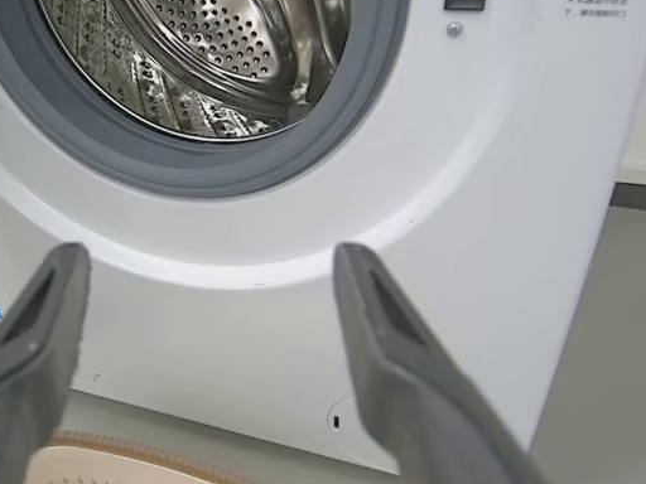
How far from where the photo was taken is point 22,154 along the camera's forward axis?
0.521m

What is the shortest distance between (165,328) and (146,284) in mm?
57

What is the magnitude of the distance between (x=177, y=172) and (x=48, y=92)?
5.30 inches

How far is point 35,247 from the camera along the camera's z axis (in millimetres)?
557

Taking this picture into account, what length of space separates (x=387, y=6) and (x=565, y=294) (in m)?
0.229

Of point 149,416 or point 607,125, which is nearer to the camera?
point 607,125

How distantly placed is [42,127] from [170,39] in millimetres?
348

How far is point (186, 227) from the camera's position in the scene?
52.3 cm

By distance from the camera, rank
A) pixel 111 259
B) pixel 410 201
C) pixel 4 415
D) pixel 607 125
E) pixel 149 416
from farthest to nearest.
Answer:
pixel 149 416
pixel 111 259
pixel 410 201
pixel 607 125
pixel 4 415

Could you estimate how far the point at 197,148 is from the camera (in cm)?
52.2

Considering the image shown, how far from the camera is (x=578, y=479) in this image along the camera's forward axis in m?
0.677

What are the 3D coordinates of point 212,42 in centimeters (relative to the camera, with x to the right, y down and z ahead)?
(-14.6, -26.5, 80.4)

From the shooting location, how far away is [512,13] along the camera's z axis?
14.64 inches

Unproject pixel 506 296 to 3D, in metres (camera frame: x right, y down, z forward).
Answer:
(0.126, 0.038, 0.474)

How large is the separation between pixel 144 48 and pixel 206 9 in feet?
0.310

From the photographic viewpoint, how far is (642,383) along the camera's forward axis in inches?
30.86

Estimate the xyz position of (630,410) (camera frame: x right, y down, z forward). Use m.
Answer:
(0.329, 0.184, 0.754)

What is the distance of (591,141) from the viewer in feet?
1.291

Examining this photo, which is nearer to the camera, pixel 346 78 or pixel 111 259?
pixel 346 78

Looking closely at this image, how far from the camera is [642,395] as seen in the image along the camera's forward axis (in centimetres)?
77.2

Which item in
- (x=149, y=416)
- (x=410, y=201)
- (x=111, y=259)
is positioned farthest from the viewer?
(x=149, y=416)

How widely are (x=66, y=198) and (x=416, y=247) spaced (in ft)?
1.017

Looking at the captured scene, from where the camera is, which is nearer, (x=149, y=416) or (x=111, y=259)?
(x=111, y=259)
